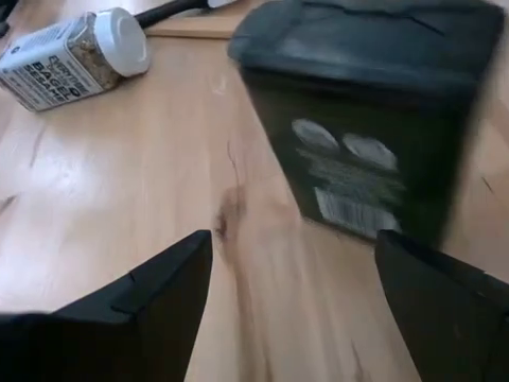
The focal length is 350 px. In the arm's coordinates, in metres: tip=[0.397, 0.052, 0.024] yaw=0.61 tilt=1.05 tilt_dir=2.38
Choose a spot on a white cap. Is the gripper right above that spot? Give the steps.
White cap: pixel (119, 32)
Going straight down, the gripper lands at: (319, 287)
Offset right in the picture ≈ -0.110 m
Offset up in the picture ≈ 0.176 m
Picture right, in the arm's axes = (cos(yaw), sin(yaw)) = (cos(0.61), sin(0.61)) = (0.820, 0.573)
Picture up, in the arm's axes = (-sin(yaw), cos(yaw)) = (-0.573, 0.820)
Move = offset right × picture right + offset up × picture up = -0.110 × (0.820, 0.573) + 0.176 × (-0.573, 0.820) = (-0.191, 0.081) m
New position = tip + move = (0.397, 0.052) + (-0.191, 0.081) = (0.206, 0.133) m
Distance to move = √((-0.191)² + 0.081²) = 0.207 m
Lined up (within 0.02 m)? 0.207 ≥ 0.02, so no
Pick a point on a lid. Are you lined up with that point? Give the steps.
Lid: pixel (395, 44)
Going straight down, the gripper lands at: (319, 287)
Offset right in the picture ≈ 0.035 m
Offset up in the picture ≈ 0.013 m
Picture right, in the arm's axes = (cos(yaw), sin(yaw)) = (cos(0.61), sin(0.61)) = (0.820, 0.573)
Picture up, in the arm's axes = (-sin(yaw), cos(yaw)) = (-0.573, 0.820)
Move = offset right × picture right + offset up × picture up = 0.035 × (0.820, 0.573) + 0.013 × (-0.573, 0.820) = (0.021, 0.031) m
New position = tip + move = (0.397, 0.052) + (0.021, 0.031) = (0.418, 0.083) m
Distance to move = √(0.021² + 0.031²) = 0.037 m
Lined up (within 0.02 m)? 0.037 ≥ 0.02, so no
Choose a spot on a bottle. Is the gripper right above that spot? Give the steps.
Bottle: pixel (67, 63)
Going straight down, the gripper lands at: (319, 287)
Offset right in the picture ≈ -0.150 m
Offset up in the picture ≈ 0.164 m
Picture right, in the arm's axes = (cos(yaw), sin(yaw)) = (cos(0.61), sin(0.61)) = (0.820, 0.573)
Picture up, in the arm's axes = (-sin(yaw), cos(yaw)) = (-0.573, 0.820)
Move = offset right × picture right + offset up × picture up = -0.150 × (0.820, 0.573) + 0.164 × (-0.573, 0.820) = (-0.217, 0.049) m
New position = tip + move = (0.397, 0.052) + (-0.217, 0.049) = (0.180, 0.101) m
Distance to move = √((-0.217)² + 0.049²) = 0.222 m
Lined up (within 0.02 m)? 0.222 ≥ 0.02, so no
